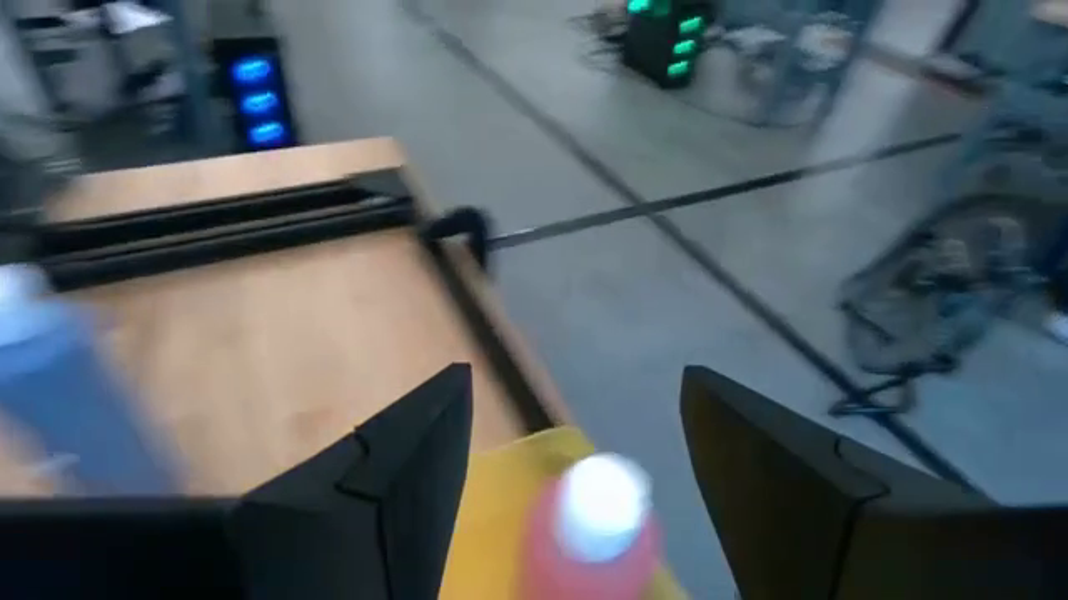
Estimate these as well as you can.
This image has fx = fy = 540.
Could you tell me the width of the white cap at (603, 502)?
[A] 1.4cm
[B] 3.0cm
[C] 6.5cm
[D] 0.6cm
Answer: [B]
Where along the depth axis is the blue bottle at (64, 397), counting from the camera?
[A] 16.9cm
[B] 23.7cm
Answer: [B]
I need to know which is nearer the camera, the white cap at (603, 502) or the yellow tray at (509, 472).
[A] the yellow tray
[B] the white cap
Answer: [B]
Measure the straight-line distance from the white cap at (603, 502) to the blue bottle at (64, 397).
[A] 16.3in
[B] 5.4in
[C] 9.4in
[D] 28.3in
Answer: [C]
